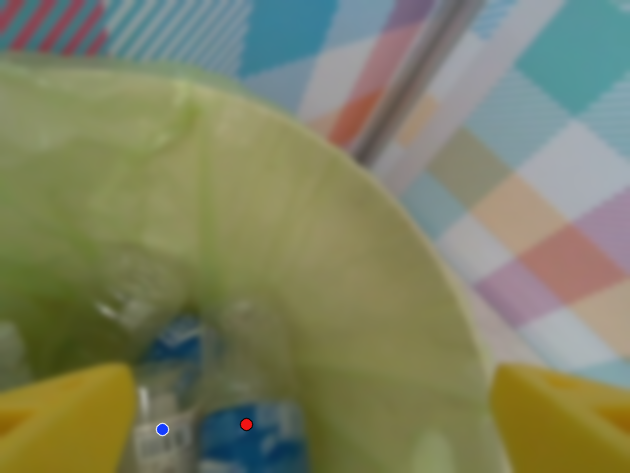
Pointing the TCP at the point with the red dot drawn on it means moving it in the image down.
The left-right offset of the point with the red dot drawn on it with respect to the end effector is 3.7 cm to the left.
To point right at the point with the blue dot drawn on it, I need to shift 8.7 cm to the left and 12.8 cm down.
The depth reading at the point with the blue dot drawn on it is 22.5 cm.
